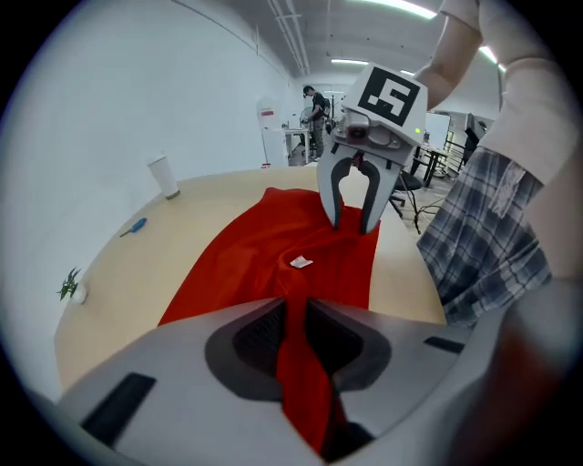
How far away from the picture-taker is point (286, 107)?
2.540m

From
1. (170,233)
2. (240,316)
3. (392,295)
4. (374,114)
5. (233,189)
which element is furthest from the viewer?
(233,189)

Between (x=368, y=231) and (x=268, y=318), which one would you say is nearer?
(x=268, y=318)

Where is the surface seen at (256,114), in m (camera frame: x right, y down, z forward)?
(-0.515, -1.599, 1.485)

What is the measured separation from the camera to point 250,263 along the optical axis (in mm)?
179

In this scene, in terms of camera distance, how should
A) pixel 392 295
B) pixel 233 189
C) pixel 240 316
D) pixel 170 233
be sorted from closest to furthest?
pixel 240 316, pixel 392 295, pixel 170 233, pixel 233 189

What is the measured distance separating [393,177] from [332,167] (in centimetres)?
7.6

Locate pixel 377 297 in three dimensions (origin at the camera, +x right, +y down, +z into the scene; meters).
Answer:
(0.101, 0.079, 0.144)

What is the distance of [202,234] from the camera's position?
0.265 metres

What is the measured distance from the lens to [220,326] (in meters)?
0.060

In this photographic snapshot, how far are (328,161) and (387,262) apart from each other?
0.539ft

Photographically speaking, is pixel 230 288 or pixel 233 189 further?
pixel 233 189

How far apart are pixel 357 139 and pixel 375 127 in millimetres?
27

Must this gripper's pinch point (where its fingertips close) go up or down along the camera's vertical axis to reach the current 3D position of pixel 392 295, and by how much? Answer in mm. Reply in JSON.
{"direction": "down", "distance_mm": 25}

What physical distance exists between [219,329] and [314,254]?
134 millimetres

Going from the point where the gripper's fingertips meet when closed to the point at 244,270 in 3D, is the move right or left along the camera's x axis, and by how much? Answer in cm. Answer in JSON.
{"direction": "left", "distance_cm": 7.3}

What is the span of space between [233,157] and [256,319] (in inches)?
58.32

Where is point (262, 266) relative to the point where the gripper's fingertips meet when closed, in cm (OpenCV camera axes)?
(-5.0, -0.8, 6.8)

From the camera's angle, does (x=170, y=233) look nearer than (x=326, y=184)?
No

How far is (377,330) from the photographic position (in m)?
0.055

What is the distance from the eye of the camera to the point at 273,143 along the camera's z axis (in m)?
1.818

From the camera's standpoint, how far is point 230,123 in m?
1.045

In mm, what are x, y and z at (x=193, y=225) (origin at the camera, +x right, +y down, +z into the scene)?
(-248, -17, 294)

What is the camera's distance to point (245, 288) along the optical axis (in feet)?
0.516

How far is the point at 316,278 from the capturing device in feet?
0.517

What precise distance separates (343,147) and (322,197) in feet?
0.229

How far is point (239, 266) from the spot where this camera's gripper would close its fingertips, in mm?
108
